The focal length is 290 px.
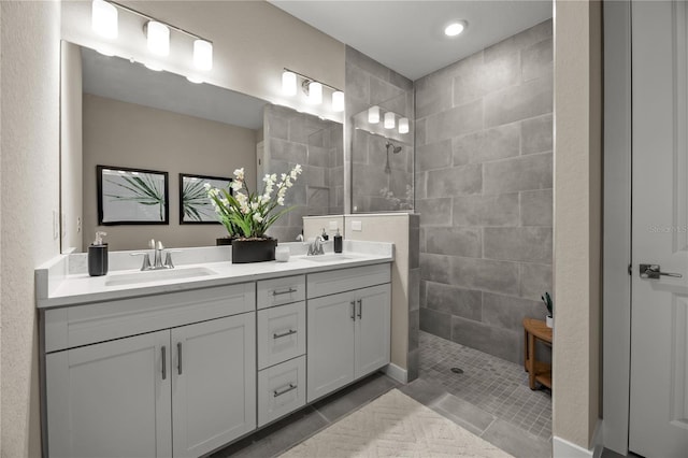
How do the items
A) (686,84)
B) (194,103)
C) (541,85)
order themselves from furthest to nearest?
(541,85) → (194,103) → (686,84)

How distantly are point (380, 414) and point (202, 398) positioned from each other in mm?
1023

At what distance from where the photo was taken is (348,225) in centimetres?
257

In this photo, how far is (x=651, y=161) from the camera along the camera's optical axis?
1366 mm

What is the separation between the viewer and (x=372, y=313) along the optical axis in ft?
6.79

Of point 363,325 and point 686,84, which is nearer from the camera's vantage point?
point 686,84

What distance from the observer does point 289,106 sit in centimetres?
235

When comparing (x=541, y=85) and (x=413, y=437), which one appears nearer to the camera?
(x=413, y=437)

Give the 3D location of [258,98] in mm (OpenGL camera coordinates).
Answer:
(-632, 966, -2166)

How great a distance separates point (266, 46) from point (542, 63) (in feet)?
7.11

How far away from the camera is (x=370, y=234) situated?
93.9 inches

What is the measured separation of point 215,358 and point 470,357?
2.17m

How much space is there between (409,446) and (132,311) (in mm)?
1450

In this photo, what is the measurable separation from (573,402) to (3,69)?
2.26 m

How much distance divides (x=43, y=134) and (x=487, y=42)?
3118mm

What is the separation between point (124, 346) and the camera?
1120mm

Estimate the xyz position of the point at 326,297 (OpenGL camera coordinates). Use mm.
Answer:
(-108, -417, -1789)

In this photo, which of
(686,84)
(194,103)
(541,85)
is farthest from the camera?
(541,85)

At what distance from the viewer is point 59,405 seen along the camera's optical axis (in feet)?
3.30

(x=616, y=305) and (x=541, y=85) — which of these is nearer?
(x=616, y=305)

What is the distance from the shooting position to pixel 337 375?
6.07 feet

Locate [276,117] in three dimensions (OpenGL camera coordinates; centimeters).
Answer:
(-52, 86, -226)

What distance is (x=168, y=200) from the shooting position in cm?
175
